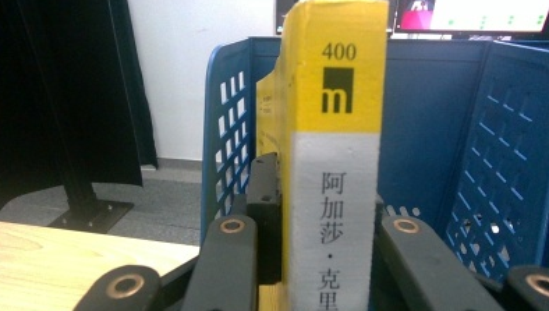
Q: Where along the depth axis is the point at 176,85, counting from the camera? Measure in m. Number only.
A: 1.738
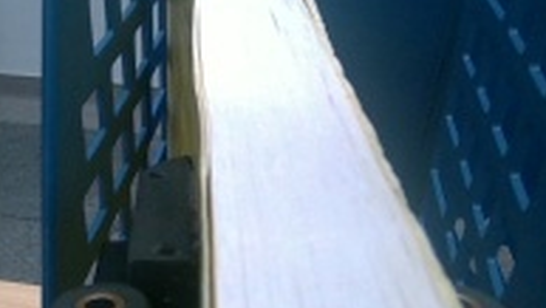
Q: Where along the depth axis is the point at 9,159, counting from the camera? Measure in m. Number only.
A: 1.539
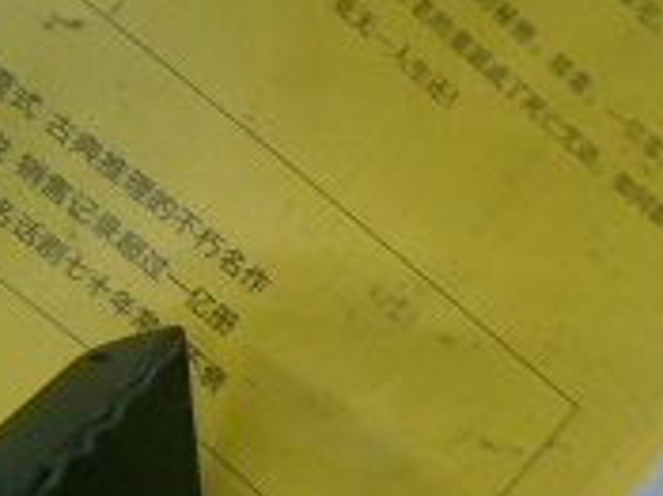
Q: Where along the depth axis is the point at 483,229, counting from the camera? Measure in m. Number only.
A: 0.108
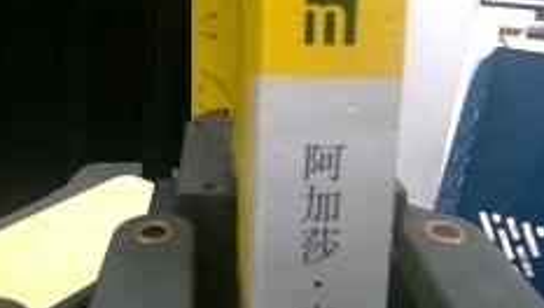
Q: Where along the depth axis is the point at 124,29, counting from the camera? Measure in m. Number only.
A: 1.605
